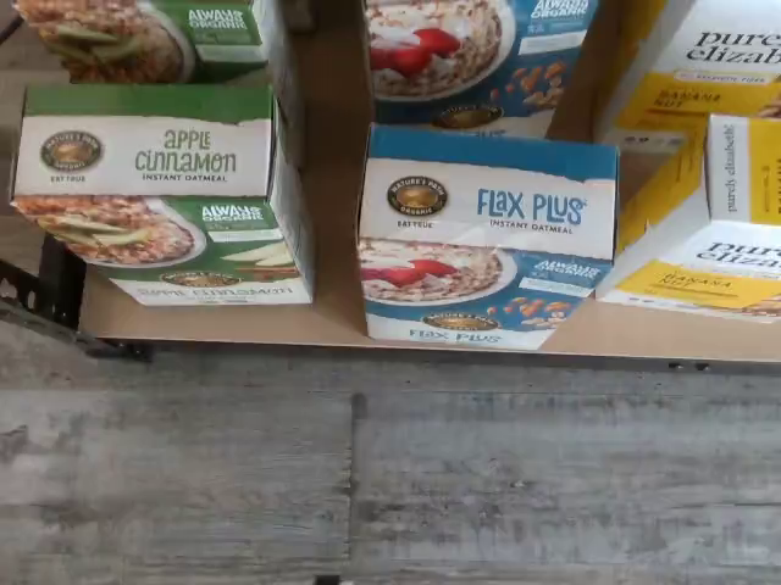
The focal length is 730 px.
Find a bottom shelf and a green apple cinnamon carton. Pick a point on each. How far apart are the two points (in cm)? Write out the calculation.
Bottom shelf: pixel (336, 256), depth ≈ 55.5 cm
Green apple cinnamon carton: pixel (160, 196), depth ≈ 35.4 cm
Gap across the image ≈ 6.8 cm
Depth gap = 55.5 - 35.4 = 20.1 cm
Distance = √(gap across the image² + depth gap²) = √(6.8² + 20.1²) = 21.2 cm
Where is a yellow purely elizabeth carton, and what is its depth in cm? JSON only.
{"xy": [708, 219], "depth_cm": 35.9}
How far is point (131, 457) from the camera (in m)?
0.60
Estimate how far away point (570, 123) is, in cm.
58.7
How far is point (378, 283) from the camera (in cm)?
40.6
